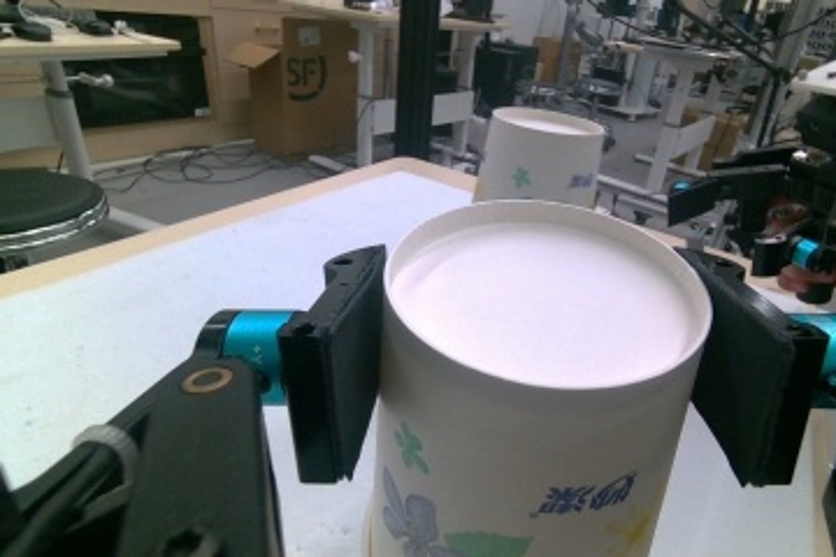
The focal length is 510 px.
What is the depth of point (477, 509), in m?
0.069
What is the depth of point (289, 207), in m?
0.527
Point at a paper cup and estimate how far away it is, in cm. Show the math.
Position in the image: (542, 152)
Edges: (487, 152), (597, 166)
Size in the image = √((597 - 487)² + (166 - 152)²) = 111 px
Physical size ≈ 5.1 cm
Depth = focal length × physical size / size in the image = 510 × 5.1 / 111 = 23.4 cm
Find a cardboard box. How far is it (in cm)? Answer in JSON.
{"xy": [303, 73], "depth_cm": 234.5}
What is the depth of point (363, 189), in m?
0.602
